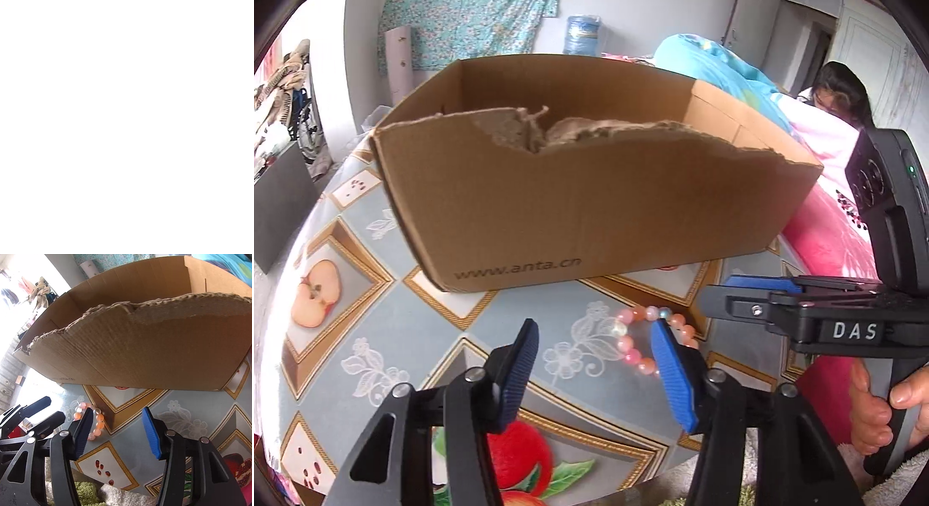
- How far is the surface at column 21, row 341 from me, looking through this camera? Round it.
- around 16 cm
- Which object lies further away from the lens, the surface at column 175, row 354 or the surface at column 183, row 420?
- the surface at column 183, row 420
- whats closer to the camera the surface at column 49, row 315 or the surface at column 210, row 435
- the surface at column 210, row 435
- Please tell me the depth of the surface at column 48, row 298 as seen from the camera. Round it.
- around 132 cm
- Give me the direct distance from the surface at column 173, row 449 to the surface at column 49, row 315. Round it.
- around 33 cm
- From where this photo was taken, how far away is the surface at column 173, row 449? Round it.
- around 6 cm
